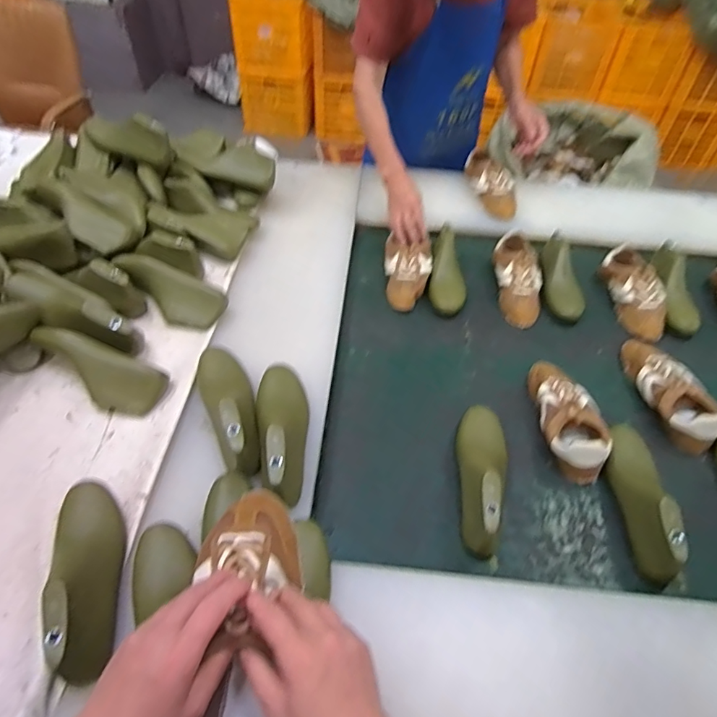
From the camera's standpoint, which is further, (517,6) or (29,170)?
(517,6)

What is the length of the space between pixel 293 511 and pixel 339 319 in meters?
0.422

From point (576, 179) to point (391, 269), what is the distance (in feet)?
2.887

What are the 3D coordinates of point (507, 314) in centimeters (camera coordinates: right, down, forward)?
(32.0, -9.5, 104.4)

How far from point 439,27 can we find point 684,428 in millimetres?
994

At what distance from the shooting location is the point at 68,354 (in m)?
0.832

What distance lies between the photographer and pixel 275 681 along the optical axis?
1.099 feet

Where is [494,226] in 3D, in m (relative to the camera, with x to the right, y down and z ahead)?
(0.332, -0.321, 1.188)

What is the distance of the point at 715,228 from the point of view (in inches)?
49.22

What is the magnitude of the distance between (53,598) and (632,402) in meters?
0.940

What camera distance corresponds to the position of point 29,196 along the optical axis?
103.4cm

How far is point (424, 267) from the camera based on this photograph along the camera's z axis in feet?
3.539

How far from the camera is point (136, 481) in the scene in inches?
28.20

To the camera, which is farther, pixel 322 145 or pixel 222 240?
pixel 322 145

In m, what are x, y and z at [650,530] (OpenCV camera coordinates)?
(0.414, 0.244, 0.691)

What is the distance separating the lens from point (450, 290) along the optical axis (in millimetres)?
1044

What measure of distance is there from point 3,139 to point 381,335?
1159mm

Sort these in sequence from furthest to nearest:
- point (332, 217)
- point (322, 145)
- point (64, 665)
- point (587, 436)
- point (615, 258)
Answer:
point (322, 145)
point (332, 217)
point (615, 258)
point (587, 436)
point (64, 665)

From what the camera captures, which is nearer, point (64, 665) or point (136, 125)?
point (64, 665)

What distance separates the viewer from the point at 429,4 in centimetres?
107.7

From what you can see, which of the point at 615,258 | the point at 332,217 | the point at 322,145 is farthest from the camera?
the point at 322,145

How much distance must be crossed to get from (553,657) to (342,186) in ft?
3.790

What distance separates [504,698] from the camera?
1.865 ft
